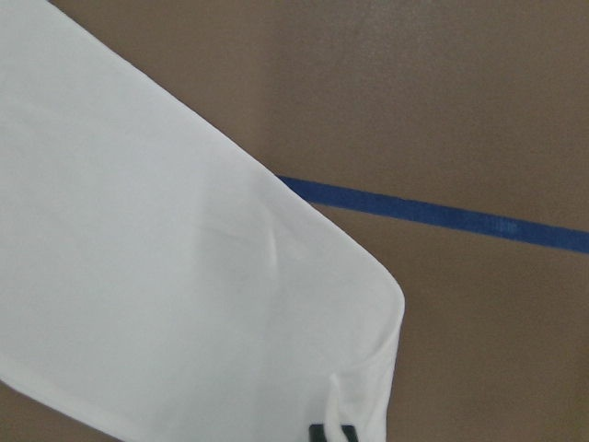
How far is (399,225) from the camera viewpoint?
206 millimetres

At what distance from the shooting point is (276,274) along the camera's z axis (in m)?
0.209

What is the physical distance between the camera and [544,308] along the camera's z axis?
20.2 centimetres

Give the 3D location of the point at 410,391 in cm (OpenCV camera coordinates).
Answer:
(5.6, 8.3, 20.6)

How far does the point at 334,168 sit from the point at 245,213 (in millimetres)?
49

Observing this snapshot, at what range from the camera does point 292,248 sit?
20.8 centimetres

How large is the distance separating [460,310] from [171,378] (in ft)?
0.479

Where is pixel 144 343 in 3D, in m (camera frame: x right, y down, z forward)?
(-0.076, 0.062, 0.214)

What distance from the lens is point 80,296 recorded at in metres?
0.216

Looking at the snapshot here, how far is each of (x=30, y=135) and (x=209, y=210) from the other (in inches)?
3.92

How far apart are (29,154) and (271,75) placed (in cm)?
13.0

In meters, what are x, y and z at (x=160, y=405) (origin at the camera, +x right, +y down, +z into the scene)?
(-0.068, 0.093, 0.213)

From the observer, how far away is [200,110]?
21.2 cm

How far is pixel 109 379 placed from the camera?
21.5 cm

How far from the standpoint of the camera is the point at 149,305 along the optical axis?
0.214 meters

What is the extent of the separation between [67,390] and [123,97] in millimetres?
152

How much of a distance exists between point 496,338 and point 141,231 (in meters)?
0.182

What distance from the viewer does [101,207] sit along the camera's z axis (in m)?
0.216
